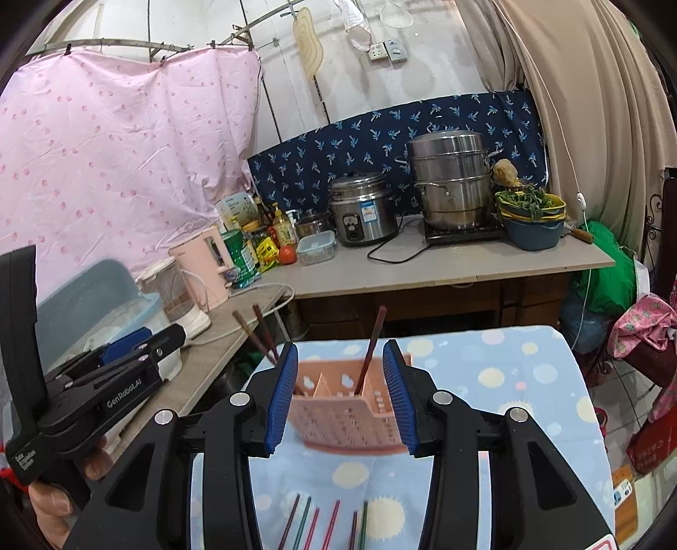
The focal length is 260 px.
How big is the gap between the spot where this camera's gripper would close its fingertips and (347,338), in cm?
88.7

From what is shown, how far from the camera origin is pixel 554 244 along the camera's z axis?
61.7 cm

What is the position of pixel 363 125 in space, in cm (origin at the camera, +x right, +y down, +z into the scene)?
(10.1, -70.8, 101.5)

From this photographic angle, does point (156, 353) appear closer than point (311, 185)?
Yes

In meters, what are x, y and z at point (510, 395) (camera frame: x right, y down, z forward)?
(0.274, 0.179, 0.331)

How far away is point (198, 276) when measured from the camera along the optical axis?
2.442ft

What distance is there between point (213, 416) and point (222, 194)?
1.297 m

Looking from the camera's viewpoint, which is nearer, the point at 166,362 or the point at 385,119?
the point at 166,362

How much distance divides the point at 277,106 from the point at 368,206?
2.732 ft

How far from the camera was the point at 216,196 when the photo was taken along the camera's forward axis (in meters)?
1.111

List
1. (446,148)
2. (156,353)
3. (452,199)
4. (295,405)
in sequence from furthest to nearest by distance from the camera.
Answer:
1. (452,199)
2. (446,148)
3. (295,405)
4. (156,353)

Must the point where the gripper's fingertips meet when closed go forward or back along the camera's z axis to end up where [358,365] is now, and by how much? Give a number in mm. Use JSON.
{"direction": "forward", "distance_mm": 198}

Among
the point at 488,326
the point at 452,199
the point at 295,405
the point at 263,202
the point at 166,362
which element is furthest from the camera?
the point at 263,202

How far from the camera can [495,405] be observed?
1.076ft

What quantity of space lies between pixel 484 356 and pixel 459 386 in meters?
0.088

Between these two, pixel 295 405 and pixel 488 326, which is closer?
pixel 295 405

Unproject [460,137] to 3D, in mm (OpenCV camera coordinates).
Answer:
(363, -447, 646)

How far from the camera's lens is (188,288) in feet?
2.372

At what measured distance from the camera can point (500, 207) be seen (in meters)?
0.704

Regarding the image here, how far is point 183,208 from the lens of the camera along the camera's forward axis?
0.866 metres

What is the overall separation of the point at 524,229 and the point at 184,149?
130.4 centimetres

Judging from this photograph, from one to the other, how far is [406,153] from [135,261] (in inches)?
45.23

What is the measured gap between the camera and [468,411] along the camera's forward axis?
0.222ft

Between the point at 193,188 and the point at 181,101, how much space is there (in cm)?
44.0

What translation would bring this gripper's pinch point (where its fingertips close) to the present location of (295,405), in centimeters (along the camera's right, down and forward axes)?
(-5.8, 11.7, 17.5)

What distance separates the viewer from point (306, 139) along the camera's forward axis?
1114 millimetres

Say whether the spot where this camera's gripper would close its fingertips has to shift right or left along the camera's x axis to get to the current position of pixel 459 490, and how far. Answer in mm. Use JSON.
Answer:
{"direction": "right", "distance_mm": 26}
